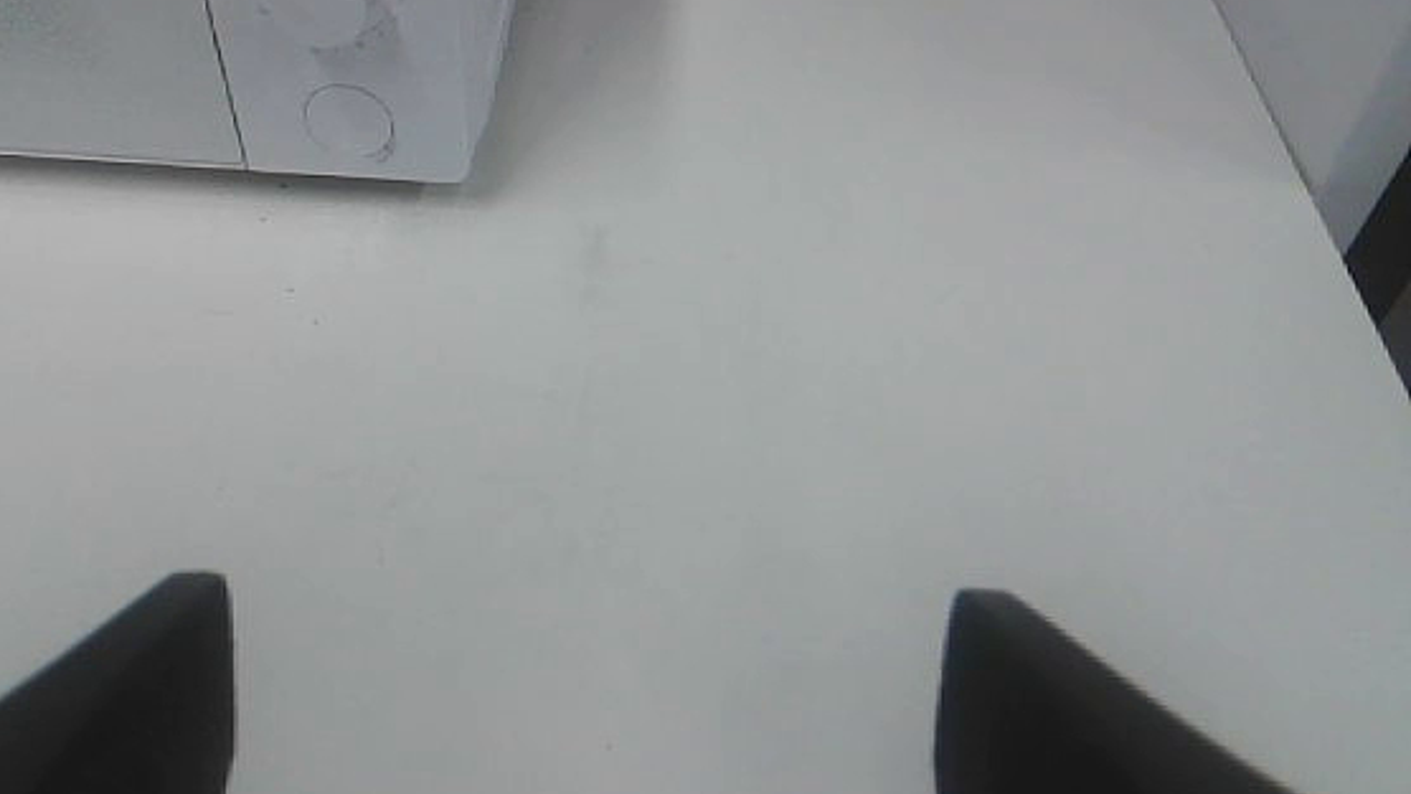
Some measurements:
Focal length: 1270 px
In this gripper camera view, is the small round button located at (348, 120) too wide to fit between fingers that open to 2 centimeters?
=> yes
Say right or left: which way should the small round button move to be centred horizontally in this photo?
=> right
